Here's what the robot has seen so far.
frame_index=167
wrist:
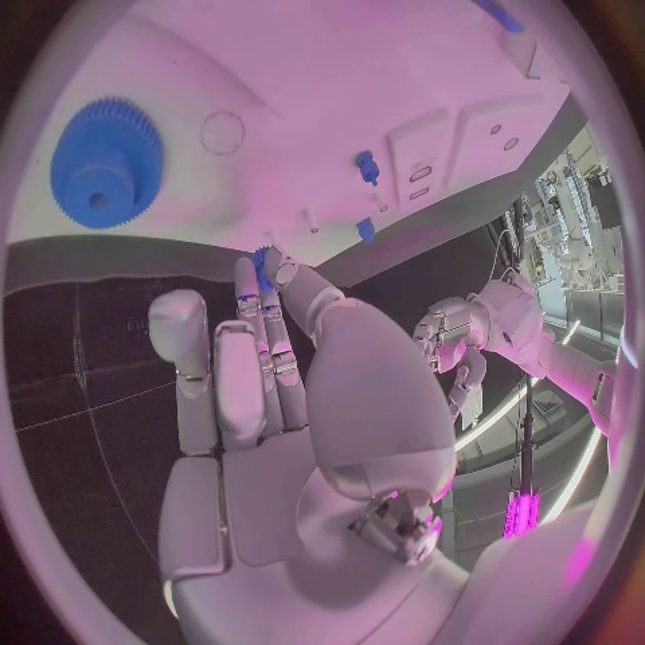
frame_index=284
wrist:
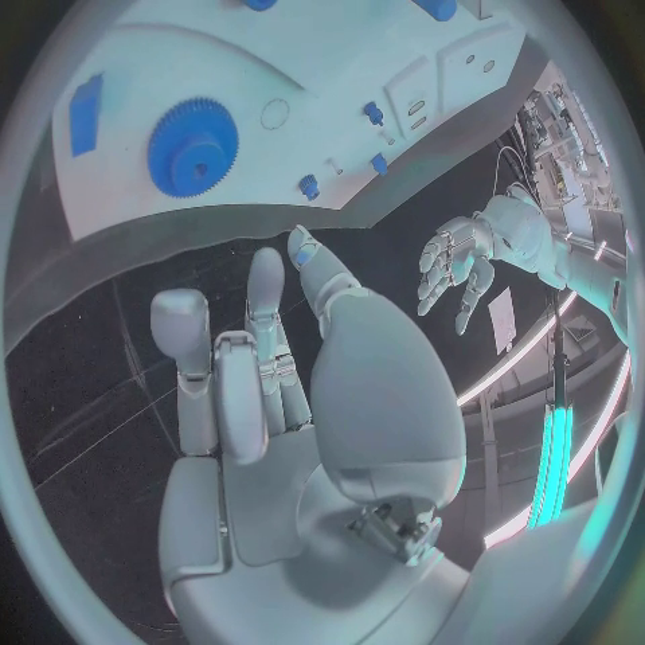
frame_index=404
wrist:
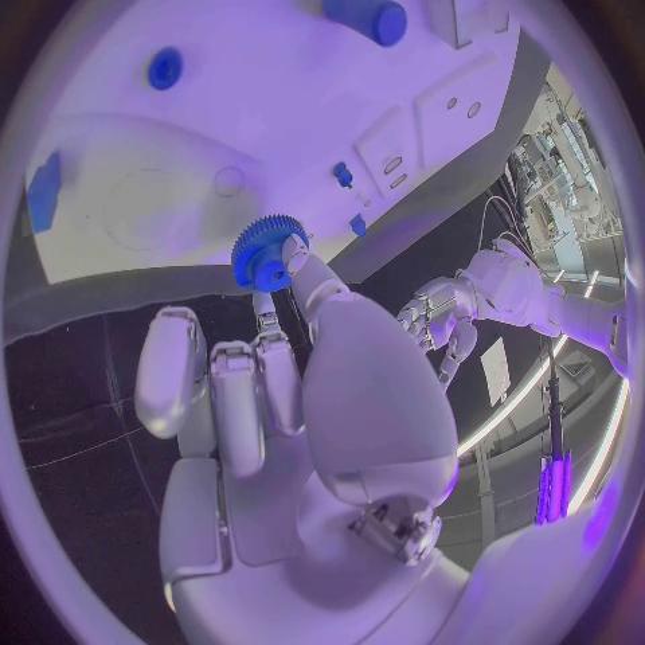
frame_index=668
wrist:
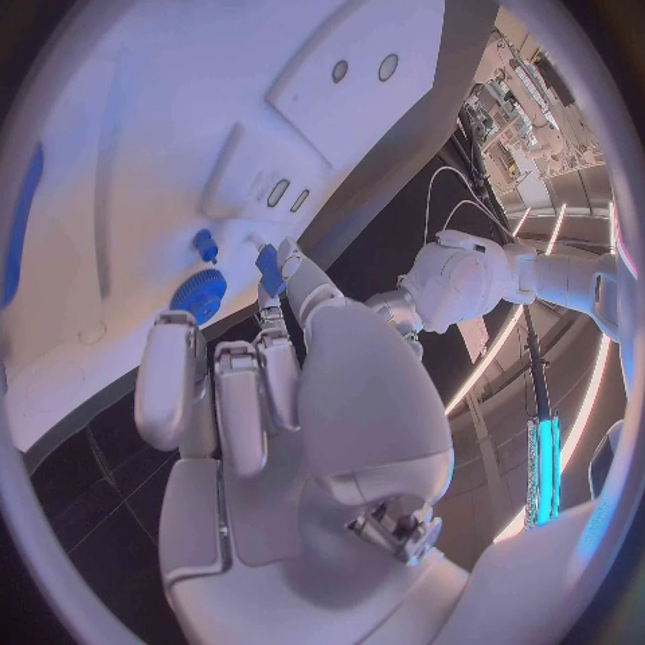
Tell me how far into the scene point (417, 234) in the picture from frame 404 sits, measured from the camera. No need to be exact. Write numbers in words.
Fifty centimetres
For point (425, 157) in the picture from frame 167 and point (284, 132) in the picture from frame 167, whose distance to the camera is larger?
Point (425, 157) in the picture from frame 167
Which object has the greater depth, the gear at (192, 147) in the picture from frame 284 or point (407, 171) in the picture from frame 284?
Point (407, 171) in the picture from frame 284
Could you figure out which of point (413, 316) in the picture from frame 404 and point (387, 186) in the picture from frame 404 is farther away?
Point (413, 316) in the picture from frame 404
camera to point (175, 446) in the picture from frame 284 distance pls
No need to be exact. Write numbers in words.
Forty-three centimetres
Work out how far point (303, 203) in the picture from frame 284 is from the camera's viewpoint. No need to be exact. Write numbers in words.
Twenty-five centimetres
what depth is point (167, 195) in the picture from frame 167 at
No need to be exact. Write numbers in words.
Eight centimetres
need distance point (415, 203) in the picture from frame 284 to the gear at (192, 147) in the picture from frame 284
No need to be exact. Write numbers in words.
Seventy-eight centimetres
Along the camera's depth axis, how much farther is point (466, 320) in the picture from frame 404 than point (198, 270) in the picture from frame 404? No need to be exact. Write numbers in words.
Four centimetres
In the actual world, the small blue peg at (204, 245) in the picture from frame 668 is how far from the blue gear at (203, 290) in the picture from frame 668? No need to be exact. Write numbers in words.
Five centimetres
